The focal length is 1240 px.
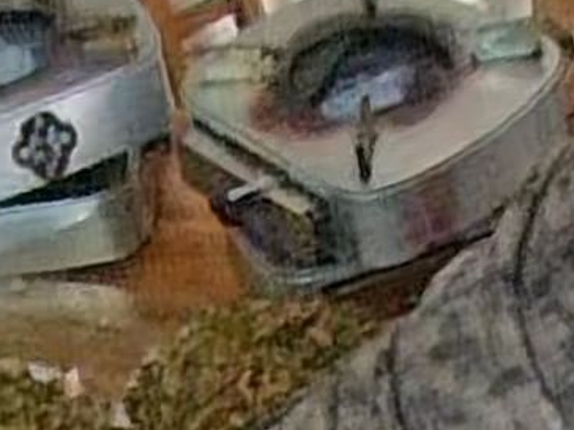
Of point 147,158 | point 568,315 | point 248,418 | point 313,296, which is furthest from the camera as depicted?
point 147,158

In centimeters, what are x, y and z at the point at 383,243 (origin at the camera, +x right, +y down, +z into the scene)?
(5.3, 1.5, 67.3)

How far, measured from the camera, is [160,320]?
0.781 m

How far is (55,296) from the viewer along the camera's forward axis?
80.3cm

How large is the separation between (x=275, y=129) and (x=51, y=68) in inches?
5.81

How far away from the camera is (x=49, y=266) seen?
0.835 meters

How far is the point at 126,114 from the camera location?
2.527 feet

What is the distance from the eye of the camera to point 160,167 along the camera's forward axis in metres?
0.811

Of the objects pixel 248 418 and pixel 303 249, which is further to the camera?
pixel 303 249

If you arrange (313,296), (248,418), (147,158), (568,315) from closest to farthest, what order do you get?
(568,315)
(248,418)
(313,296)
(147,158)

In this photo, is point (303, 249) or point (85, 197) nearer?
point (303, 249)

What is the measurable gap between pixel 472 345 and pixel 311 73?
19.10 inches

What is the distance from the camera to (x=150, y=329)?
2.530 ft

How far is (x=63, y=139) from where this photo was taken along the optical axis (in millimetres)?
751

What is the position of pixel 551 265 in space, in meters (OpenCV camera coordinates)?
(0.055, 0.011, 0.258)

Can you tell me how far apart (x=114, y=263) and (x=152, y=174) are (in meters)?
0.077

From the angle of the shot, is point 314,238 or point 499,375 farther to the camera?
point 314,238

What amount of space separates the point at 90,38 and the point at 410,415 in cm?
51.6

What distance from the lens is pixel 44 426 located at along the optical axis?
62.0 cm

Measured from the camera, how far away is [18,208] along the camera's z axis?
2.594 feet

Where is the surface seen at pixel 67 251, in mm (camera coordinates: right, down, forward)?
(-145, 23, 834)

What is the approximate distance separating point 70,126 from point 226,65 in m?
0.100

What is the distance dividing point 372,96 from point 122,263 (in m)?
0.229
